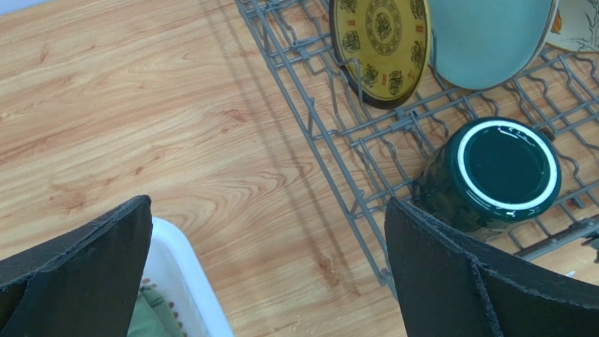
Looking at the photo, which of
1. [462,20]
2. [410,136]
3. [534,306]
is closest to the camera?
[534,306]

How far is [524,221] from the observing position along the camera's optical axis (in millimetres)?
311

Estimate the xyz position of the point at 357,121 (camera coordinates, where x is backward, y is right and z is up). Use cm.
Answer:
(-43.2, 5.9, 4.9)

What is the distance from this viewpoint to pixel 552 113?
1.424ft

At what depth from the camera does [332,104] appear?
1.438 ft

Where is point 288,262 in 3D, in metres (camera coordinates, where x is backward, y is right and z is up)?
(-0.380, -0.011, -0.086)

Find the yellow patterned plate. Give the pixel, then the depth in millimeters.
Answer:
[383, 20], 387 millimeters

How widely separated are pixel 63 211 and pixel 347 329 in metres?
0.294

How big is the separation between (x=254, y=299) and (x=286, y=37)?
0.931ft

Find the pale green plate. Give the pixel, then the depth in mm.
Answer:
(483, 1), 361 mm

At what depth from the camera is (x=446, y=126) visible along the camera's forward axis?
1.397 feet

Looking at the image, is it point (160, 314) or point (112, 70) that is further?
point (112, 70)

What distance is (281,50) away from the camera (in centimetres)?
45.0

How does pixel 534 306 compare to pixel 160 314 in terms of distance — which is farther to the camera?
pixel 160 314

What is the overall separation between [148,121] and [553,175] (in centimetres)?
37.0

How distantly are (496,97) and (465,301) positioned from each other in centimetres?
40.1

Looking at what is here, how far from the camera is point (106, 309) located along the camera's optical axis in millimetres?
106

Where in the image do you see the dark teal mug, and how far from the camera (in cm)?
(499,173), 31.5 cm

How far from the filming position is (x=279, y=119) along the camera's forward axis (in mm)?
432

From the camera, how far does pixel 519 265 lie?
0.091 m
